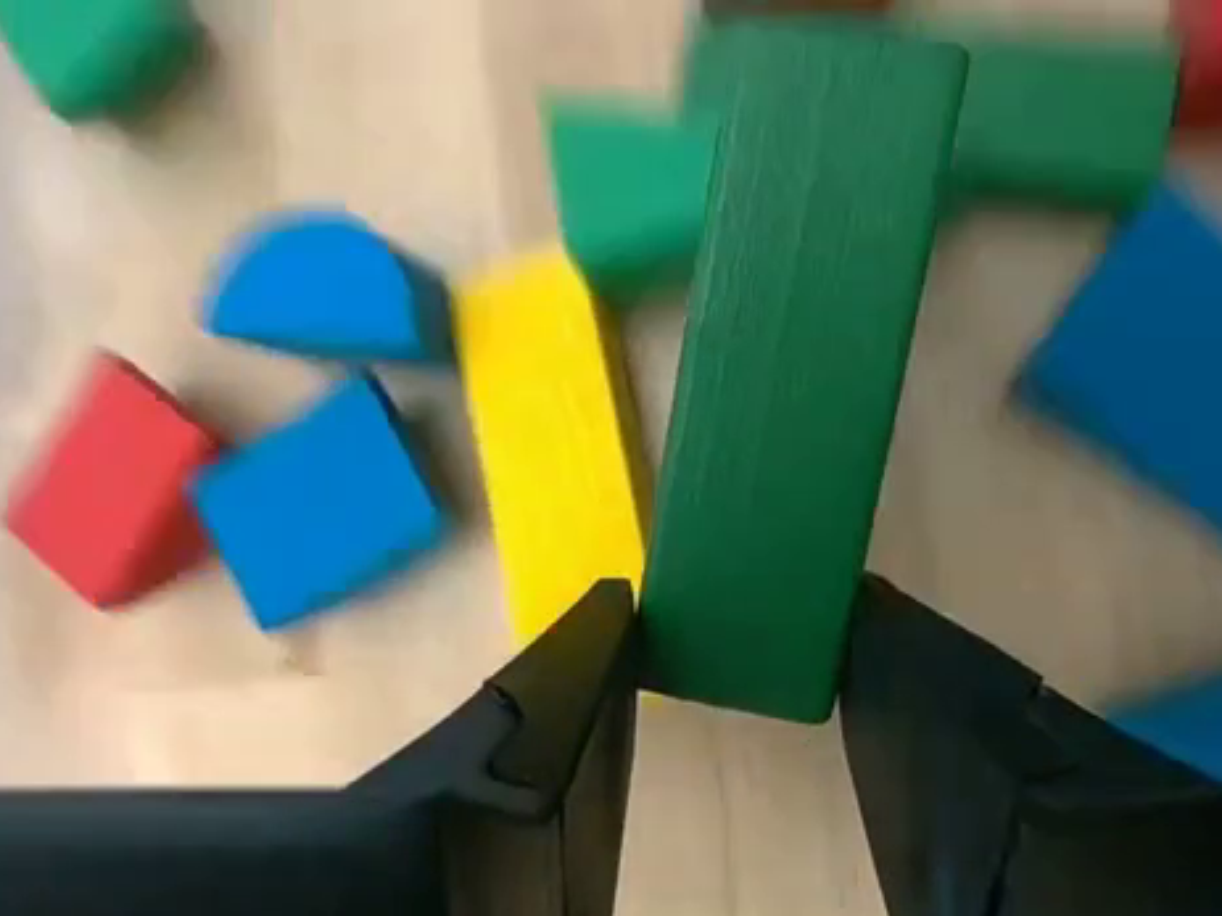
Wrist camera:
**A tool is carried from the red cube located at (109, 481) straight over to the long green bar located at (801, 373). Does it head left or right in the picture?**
Right

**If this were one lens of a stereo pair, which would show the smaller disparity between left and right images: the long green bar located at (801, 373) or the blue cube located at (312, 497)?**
The blue cube

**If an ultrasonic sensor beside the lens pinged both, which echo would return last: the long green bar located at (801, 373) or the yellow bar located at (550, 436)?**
The yellow bar

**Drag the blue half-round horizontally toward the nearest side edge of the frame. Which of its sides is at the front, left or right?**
Left

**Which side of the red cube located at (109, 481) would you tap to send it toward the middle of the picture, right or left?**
Left

